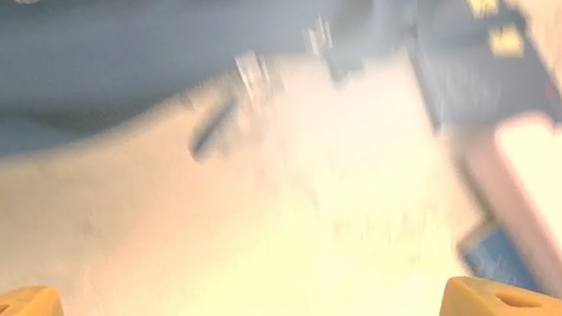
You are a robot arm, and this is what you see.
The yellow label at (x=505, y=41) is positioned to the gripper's right.
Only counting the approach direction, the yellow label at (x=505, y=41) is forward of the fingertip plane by 36.4 centimeters.
